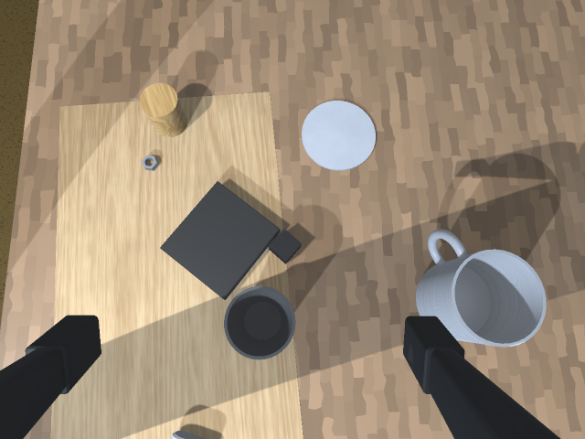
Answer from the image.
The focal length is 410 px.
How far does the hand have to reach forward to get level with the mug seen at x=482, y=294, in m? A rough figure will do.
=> 0.34 m or so.
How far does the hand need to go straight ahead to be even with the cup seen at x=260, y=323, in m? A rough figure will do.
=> 0.32 m in the pointing direction.
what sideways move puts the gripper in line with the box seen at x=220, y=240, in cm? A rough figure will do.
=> About 7 cm left.
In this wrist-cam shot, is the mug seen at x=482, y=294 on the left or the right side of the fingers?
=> It's right for the mug seen at x=482, y=294.
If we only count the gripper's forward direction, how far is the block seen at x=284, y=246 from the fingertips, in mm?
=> That'd be 332 mm.
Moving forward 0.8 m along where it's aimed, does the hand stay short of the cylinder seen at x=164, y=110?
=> no
